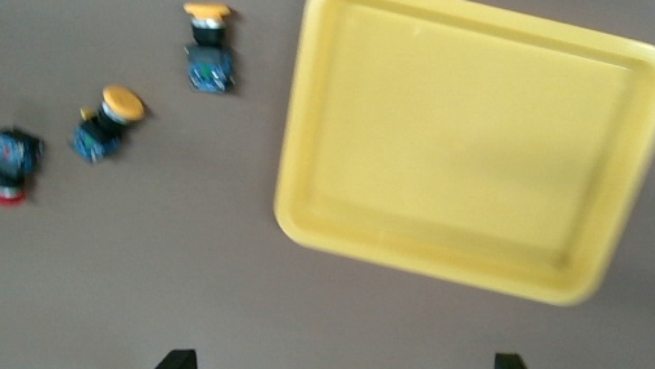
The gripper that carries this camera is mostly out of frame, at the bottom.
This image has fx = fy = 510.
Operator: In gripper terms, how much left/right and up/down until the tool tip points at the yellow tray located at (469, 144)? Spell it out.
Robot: right: ten centimetres; up: six centimetres
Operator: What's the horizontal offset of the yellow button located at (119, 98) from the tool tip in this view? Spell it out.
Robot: left: twenty-five centimetres
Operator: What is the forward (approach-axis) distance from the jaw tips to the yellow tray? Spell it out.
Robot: thirty-four centimetres
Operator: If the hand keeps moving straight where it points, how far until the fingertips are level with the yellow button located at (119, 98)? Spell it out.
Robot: thirty-five centimetres
